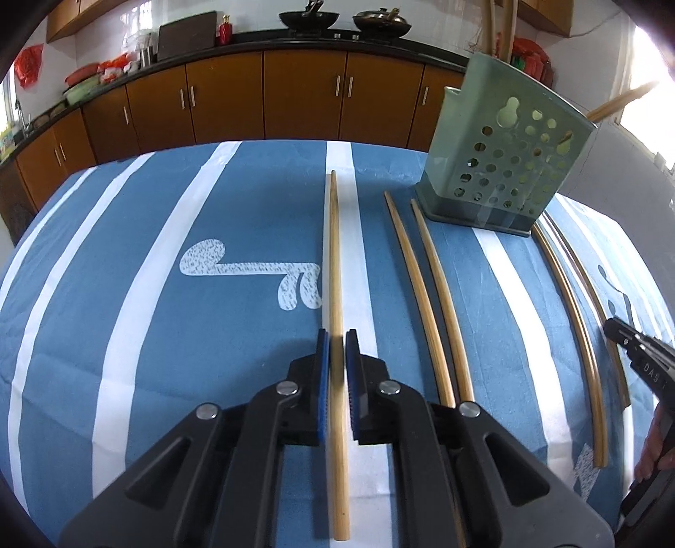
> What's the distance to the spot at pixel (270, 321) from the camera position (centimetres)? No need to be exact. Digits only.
13
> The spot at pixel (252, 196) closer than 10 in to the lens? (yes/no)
yes
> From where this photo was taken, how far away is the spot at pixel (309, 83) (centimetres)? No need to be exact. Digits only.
95
